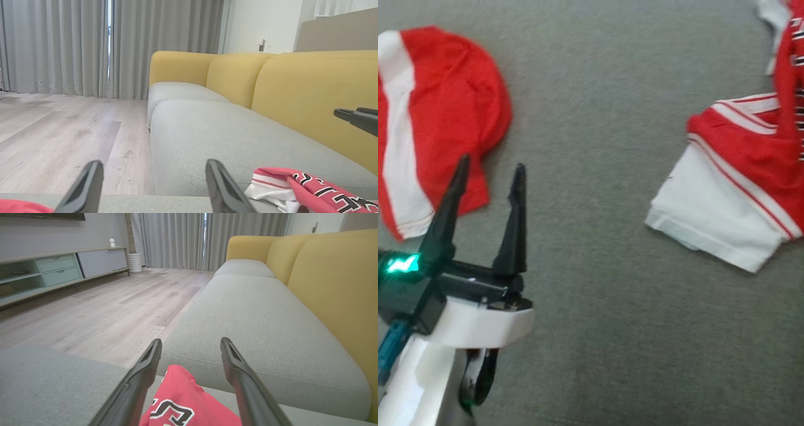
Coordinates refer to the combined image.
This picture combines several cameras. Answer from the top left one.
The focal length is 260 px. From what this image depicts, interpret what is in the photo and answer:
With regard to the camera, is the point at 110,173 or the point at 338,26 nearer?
the point at 110,173

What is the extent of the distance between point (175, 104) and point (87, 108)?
1.729m

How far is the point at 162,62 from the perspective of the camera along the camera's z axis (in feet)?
9.210

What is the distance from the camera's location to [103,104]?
298.5cm

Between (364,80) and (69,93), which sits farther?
(69,93)

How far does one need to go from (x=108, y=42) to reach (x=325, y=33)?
2.635 metres

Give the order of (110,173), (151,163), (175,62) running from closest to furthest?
(110,173) → (151,163) → (175,62)

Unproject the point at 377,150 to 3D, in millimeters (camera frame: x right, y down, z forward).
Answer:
(540, 128, 797)

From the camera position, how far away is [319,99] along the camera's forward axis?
3.586ft

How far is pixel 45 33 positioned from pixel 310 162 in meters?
3.592

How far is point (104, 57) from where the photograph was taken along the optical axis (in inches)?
137.84

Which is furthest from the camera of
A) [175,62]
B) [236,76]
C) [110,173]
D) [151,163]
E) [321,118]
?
[175,62]

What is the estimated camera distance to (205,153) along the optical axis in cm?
68.9

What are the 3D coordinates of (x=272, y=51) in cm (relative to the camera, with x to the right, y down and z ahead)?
(64.2, -41.6, 221.0)

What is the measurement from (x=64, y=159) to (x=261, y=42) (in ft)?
6.164

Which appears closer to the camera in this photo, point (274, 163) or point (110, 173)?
point (274, 163)

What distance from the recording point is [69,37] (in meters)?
3.383

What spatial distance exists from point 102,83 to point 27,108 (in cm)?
122.2

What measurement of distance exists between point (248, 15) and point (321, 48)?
1.291 meters

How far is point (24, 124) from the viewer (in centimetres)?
193.3

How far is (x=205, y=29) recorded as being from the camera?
3.678m

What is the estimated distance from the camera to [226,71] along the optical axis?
2229 mm

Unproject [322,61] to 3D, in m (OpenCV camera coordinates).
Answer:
(0.534, -0.176, 1.155)
